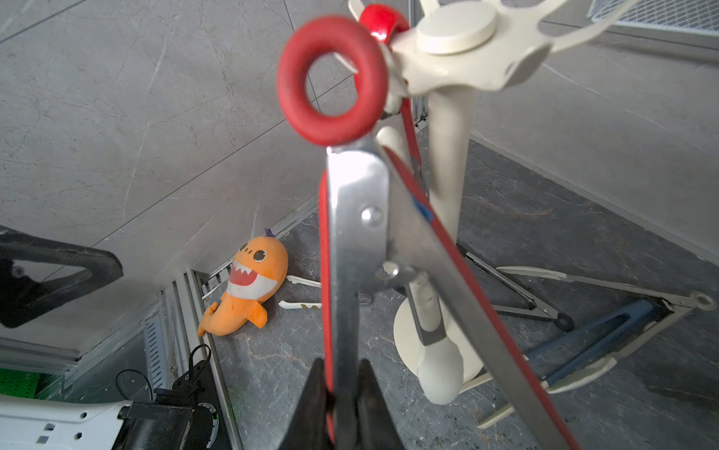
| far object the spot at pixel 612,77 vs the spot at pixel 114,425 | the spot at pixel 612,77 |
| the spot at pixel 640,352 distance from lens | 35.6 centimetres |
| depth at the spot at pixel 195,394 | 42.5 centimetres |
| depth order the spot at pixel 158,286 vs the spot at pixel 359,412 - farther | the spot at pixel 158,286 |
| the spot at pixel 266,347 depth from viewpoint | 45.4 centimetres |
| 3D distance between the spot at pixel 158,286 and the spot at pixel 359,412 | 68.7 centimetres |
